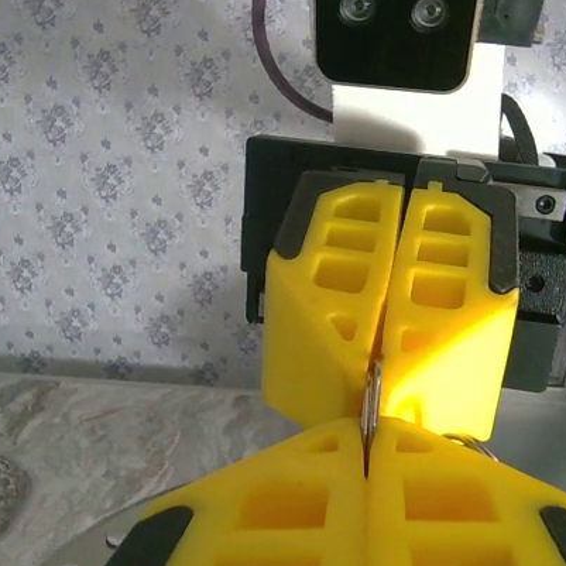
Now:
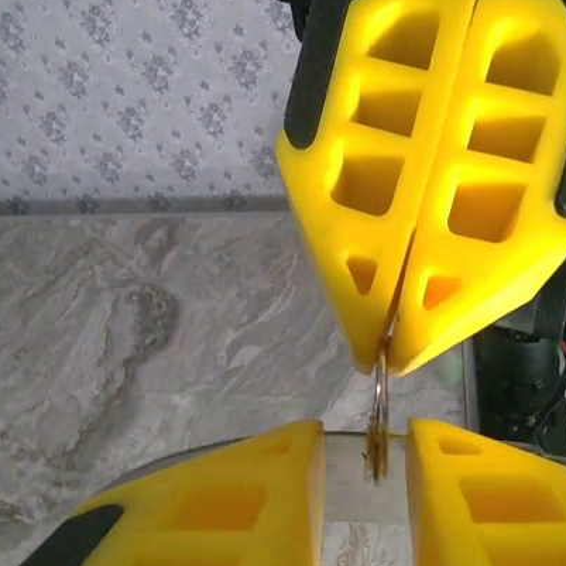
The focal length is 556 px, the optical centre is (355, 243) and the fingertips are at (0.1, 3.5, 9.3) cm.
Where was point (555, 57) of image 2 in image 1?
[466, 220]
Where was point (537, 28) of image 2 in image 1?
[450, 208]
